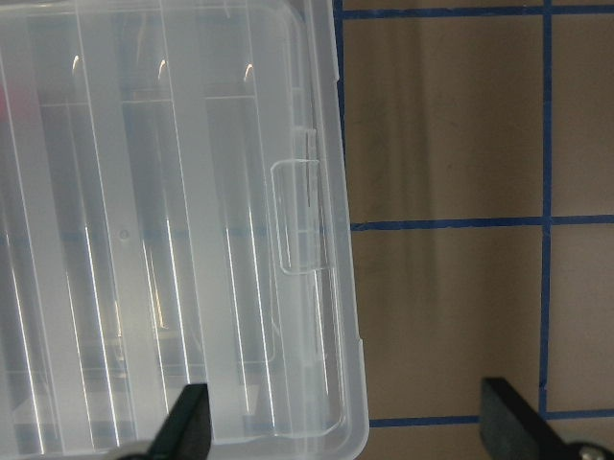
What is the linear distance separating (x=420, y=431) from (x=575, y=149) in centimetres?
38.0

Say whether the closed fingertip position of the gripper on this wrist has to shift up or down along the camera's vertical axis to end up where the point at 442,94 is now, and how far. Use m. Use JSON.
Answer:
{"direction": "up", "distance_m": 0.211}

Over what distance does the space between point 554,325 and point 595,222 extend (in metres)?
0.130

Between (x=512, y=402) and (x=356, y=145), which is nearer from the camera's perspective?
(x=512, y=402)

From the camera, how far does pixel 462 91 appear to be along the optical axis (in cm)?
50.5

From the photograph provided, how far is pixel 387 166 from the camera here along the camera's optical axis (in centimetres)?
51.1

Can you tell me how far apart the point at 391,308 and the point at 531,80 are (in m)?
0.305

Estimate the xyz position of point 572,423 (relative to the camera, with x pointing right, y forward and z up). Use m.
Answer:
(0.321, 0.541, -0.236)

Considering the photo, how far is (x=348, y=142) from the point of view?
0.508m

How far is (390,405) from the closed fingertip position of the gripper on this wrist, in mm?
415

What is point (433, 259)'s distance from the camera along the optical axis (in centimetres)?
52.2

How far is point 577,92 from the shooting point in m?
0.507

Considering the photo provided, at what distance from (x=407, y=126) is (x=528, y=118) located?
0.139 meters

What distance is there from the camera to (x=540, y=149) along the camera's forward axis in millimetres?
512

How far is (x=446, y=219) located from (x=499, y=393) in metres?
0.403

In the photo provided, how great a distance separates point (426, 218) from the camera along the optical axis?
51.7 centimetres

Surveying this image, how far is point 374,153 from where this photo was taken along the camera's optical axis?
1.672 ft

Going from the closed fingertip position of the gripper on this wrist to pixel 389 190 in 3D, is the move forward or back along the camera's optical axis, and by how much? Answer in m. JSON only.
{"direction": "forward", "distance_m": 0.353}

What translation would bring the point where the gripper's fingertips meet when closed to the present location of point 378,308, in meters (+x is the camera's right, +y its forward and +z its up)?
(0.070, 0.365, -0.034)

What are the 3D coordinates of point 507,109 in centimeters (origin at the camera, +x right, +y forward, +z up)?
(22.7, 50.8, 13.7)

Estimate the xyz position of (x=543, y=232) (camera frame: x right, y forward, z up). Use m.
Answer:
(0.274, 0.521, -0.003)

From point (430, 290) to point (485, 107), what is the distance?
22.0 cm

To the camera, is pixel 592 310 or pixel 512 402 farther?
pixel 592 310

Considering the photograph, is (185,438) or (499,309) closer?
(185,438)

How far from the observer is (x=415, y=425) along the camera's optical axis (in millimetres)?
538
